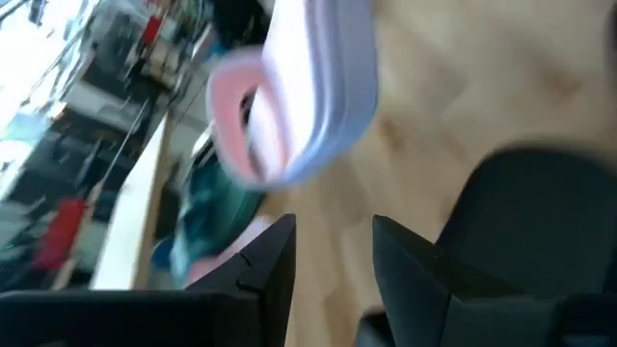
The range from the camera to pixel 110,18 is 346 centimeters.
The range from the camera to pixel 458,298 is 6 centimeters.
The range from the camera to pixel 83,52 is 346 centimeters.
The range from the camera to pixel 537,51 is 23 centimeters.
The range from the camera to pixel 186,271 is 45 centimeters.
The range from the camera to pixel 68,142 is 346 centimeters.
